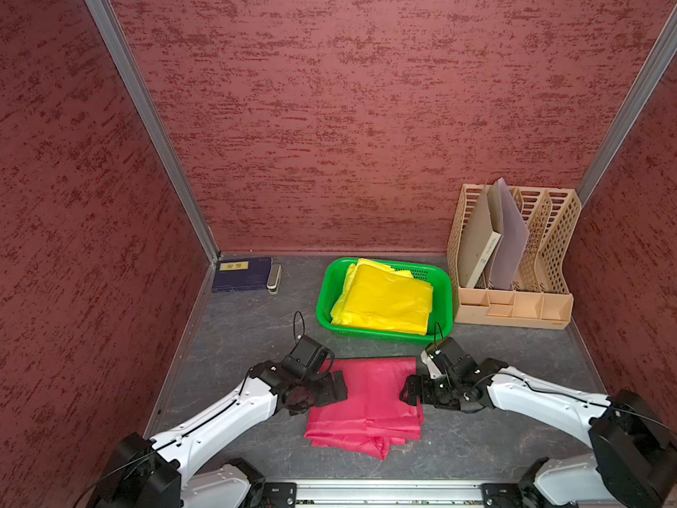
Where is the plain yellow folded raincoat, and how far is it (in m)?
(375, 295), 1.020 m
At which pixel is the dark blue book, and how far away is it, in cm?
(243, 274), 116.9 cm
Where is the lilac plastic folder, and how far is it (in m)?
(514, 237), 0.950 m
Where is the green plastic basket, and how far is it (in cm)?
(431, 271), 106.5 cm
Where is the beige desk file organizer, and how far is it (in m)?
(541, 297), 1.010 m
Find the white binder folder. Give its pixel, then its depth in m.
(474, 256), 0.967 m
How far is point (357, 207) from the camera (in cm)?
111.9
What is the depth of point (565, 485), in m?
0.58
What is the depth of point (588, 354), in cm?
104.7
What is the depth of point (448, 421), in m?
0.87
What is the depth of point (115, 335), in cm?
77.8
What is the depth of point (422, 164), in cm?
99.3
